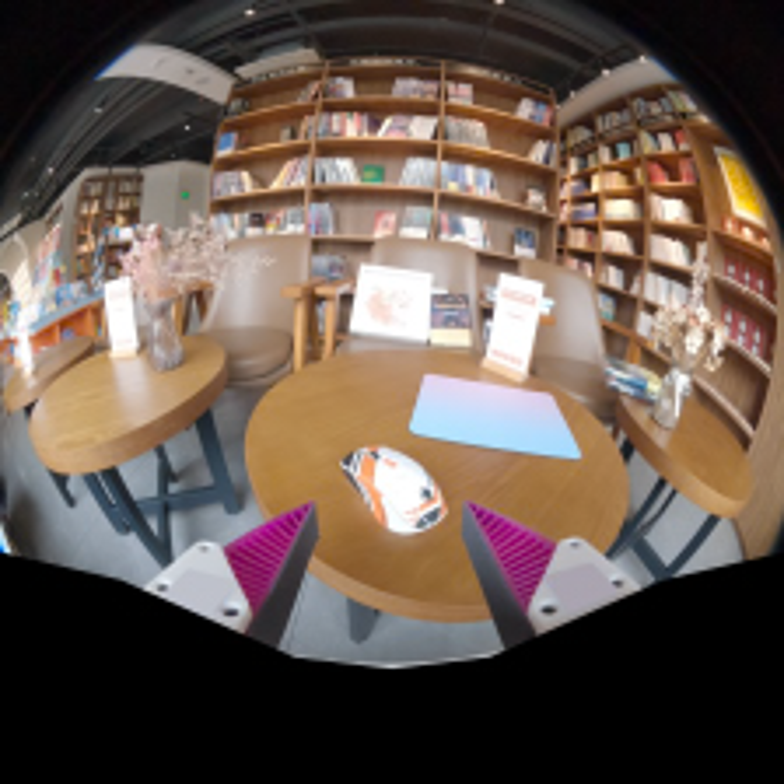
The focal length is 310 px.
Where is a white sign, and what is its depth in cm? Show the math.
Position in the image: (393, 306)
Edges: (356, 299), (429, 307)
Apparent span = sqrt((429 - 356)**2 + (307 - 299)**2) = 73 px
True span ~ 27.5 cm
Distance from the camera = focal length * true span / apparent span = 310 * 27.5 / 73 = 116.8 cm
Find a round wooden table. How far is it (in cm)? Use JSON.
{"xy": [309, 428], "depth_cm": 40.1}
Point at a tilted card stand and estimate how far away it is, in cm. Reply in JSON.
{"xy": [516, 327], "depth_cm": 59.5}
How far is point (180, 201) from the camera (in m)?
4.034
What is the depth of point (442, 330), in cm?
109.9
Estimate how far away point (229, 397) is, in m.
1.421
